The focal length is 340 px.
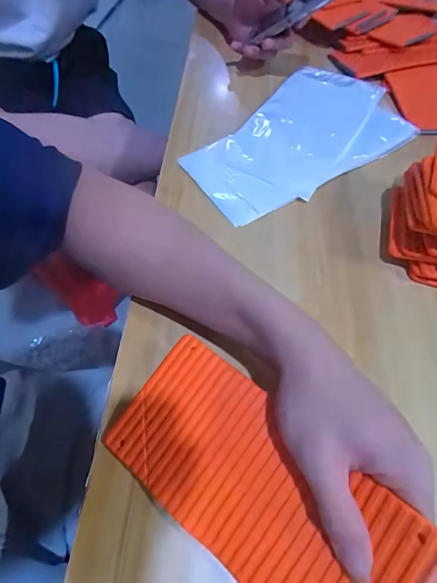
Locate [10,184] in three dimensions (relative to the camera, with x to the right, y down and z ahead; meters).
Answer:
(-0.156, -0.080, 0.254)

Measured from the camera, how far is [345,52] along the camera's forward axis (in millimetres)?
589

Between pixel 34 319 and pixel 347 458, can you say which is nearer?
pixel 347 458

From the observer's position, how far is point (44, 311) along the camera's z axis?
1.043 m

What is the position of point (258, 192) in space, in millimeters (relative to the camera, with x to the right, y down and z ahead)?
(44, -111, 380)

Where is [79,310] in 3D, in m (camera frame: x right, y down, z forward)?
(-0.425, 0.059, 1.040)

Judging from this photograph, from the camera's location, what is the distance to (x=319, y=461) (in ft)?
0.616

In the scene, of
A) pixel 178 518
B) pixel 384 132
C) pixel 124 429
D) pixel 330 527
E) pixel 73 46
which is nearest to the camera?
pixel 330 527

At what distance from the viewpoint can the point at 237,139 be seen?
1.428 feet

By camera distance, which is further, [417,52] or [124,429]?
[417,52]

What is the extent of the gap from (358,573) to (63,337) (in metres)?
1.034

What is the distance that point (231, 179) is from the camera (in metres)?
0.390

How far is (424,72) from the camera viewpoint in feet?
1.930

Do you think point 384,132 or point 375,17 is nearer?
point 384,132

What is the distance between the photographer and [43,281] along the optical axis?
1.015 meters

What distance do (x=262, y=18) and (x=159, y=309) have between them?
480 millimetres

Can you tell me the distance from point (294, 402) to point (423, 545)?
3.47 inches

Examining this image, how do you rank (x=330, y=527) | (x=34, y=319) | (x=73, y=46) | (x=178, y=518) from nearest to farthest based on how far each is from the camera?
(x=330, y=527) < (x=178, y=518) < (x=73, y=46) < (x=34, y=319)

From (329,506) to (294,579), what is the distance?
0.052 m

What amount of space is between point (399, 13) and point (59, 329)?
1153mm

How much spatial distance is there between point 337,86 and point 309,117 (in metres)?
0.104

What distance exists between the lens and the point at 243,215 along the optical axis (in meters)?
0.368

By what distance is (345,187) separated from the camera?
0.405 m
